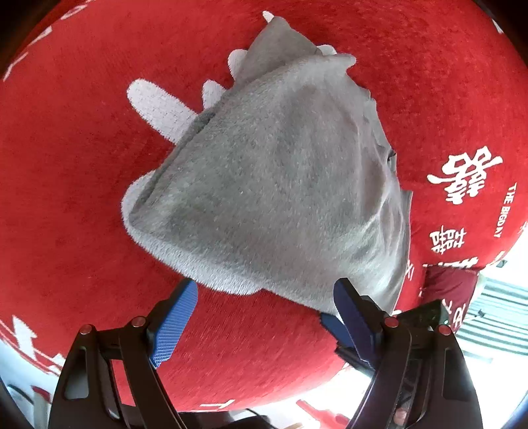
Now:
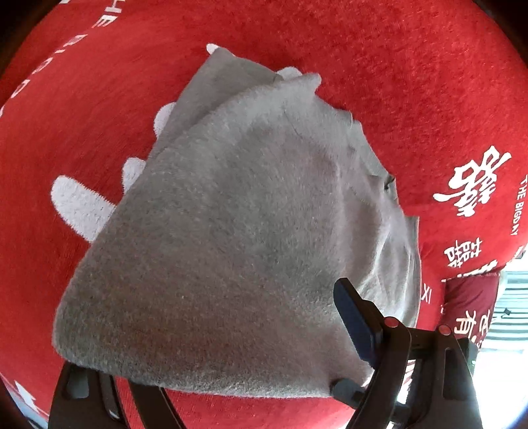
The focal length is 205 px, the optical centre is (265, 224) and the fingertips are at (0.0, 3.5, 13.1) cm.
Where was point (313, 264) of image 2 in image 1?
[340, 192]
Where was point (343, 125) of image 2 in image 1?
[362, 99]
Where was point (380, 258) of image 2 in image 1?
[382, 210]
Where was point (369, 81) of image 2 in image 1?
[389, 70]
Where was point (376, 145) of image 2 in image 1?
[385, 121]
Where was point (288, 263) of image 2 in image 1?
[324, 186]
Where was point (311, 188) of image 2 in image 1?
[340, 137]
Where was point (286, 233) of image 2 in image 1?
[325, 162]
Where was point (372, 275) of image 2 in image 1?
[376, 216]
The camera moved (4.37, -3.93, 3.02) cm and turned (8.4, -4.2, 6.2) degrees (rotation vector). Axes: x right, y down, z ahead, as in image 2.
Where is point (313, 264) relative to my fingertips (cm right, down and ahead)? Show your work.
In image 1: (340, 192)
Lens distortion: too large to triangulate
Depth ≈ 13.4 cm
Right of the camera = (x - centre x) × depth / focal length = (313 - 265) × 13.4 / 205 = 3.1 cm
Down from the camera = (y - centre y) × depth / focal length = (264 - 224) × 13.4 / 205 = 2.6 cm
Offset = (right, down, depth) - fingertips = (3.1, 2.6, 13.4) - (0.0, 3.5, 13.1) = (3.1, -0.9, 0.3) cm
Would the fingertips close on that exact spot? maybe
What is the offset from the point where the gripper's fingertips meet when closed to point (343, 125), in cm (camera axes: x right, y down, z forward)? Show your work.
In image 1: (362, 99)
Lens distortion: too large to triangulate
Depth ≈ 21.2 cm
Right of the camera ≈ 9.3 cm
Down from the camera ≈ -11.9 cm
Offset = (right, down, depth) - fingertips = (9.3, -11.9, 21.2) - (0.0, 3.5, 13.1) = (9.3, -15.4, 8.1) cm
Would the fingertips close on that exact spot? no
